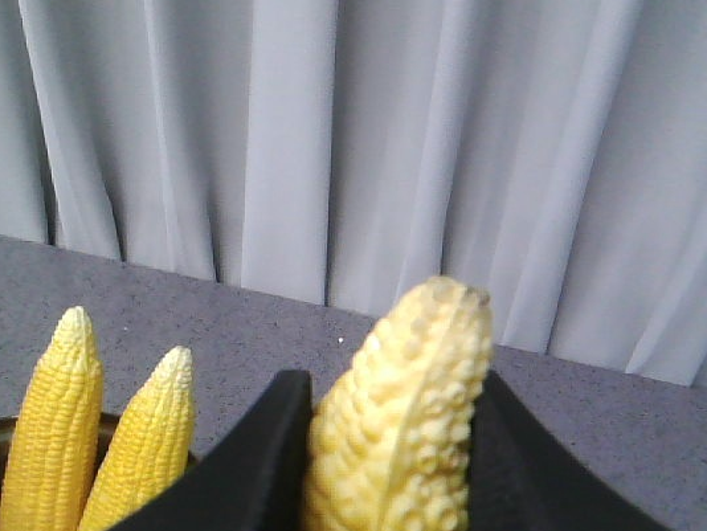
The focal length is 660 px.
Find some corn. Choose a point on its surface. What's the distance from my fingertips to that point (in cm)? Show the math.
Where the fingertips would meet: at (389, 420), depth ≈ 12.0 cm
Corn: at (384, 521), depth ≈ 8.7 cm
Forward = object depth - fingertip depth = 8.7 - 12.0 = -3.3 cm
Right of the fingertips ≈ -0.1 cm
Down from the fingertips ≈ 0.5 cm
Straight-line distance = √(forward² + right² + down²) = √((-3.3)² + (-0.1)² + 0.5²) = 3.3 cm
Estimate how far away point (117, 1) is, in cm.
62.1
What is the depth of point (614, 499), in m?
0.077
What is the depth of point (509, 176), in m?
0.628
